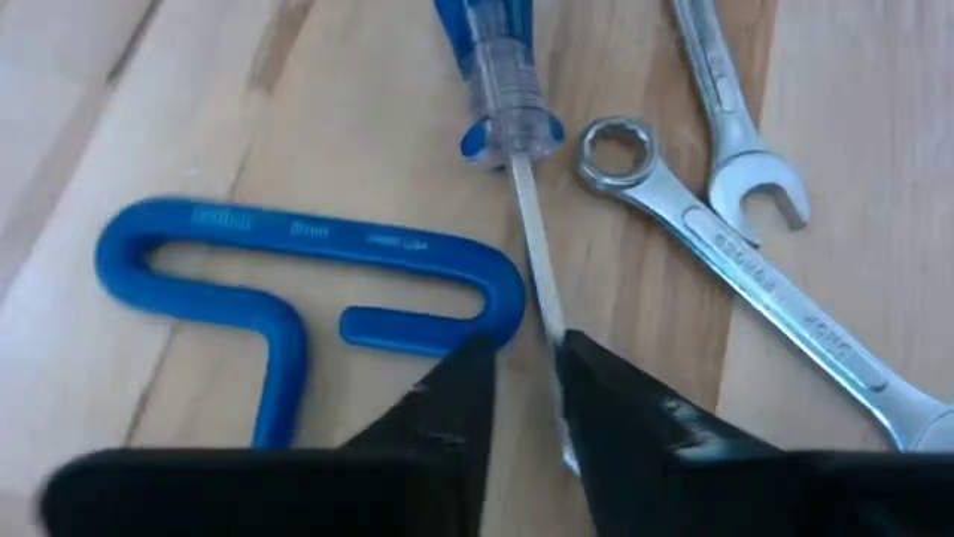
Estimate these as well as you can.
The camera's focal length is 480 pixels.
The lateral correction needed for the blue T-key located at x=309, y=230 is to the left.
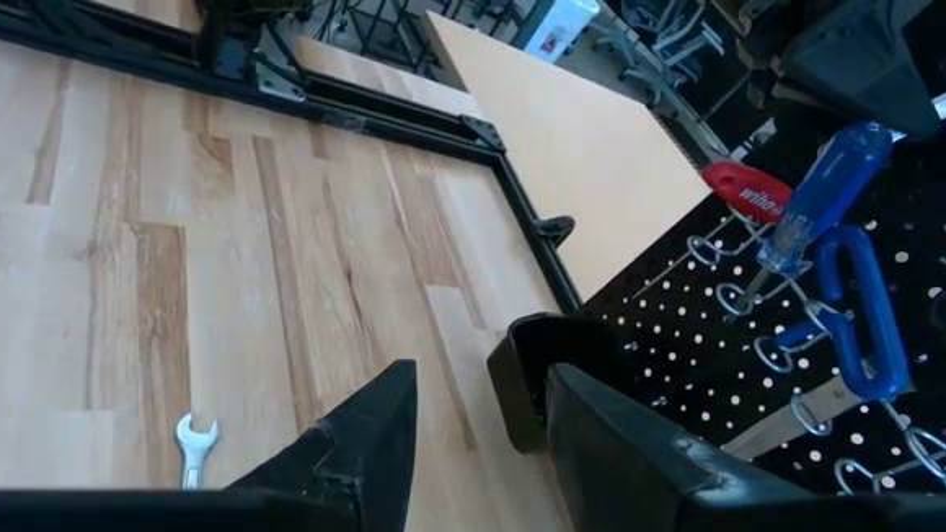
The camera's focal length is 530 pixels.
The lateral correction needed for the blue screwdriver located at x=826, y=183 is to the right.
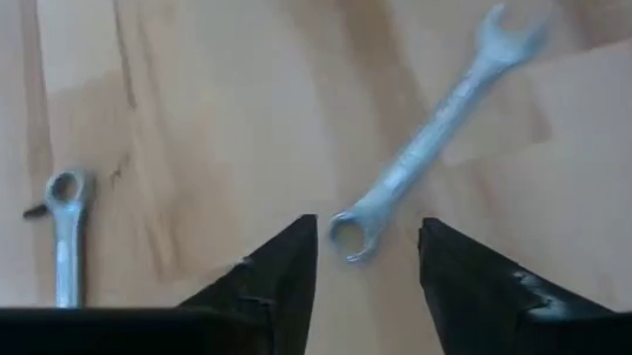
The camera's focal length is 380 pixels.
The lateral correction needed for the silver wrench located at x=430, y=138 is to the right.
